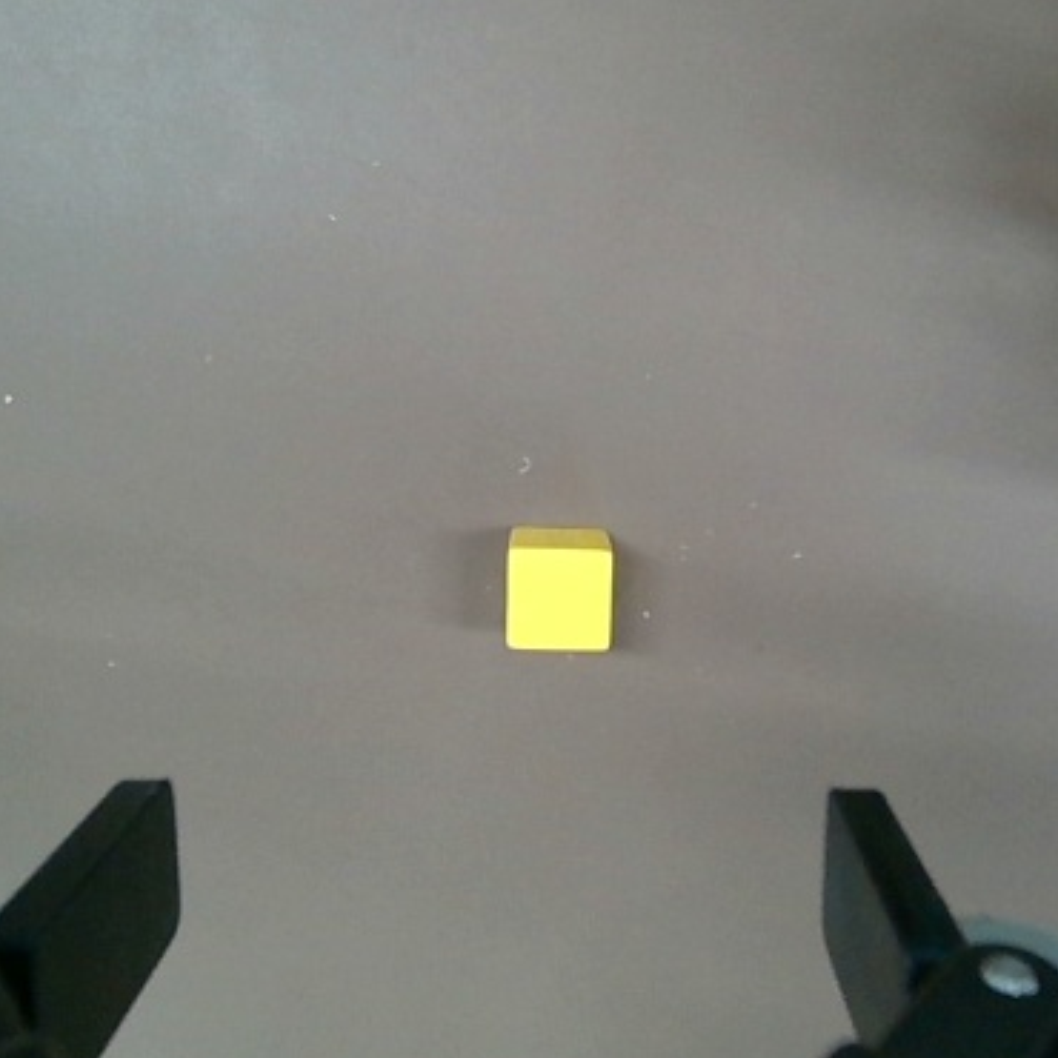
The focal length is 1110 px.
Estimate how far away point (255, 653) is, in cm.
58.2
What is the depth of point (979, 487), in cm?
57.1
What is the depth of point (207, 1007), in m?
0.604
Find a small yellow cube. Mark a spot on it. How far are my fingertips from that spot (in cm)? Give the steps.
Where the fingertips would meet: at (512, 816), depth ≈ 16.4 cm
Small yellow cube: at (559, 590), depth ≈ 52.5 cm
Forward = object depth - fingertip depth = 52.5 - 16.4 = 36.1 cm
Right of the fingertips ≈ -0.1 cm
Down from the fingertips ≈ 2.4 cm
Total distance = √(forward² + right² + down²) = √(36.1² + (-0.1)² + 2.4²) = 36.2 cm
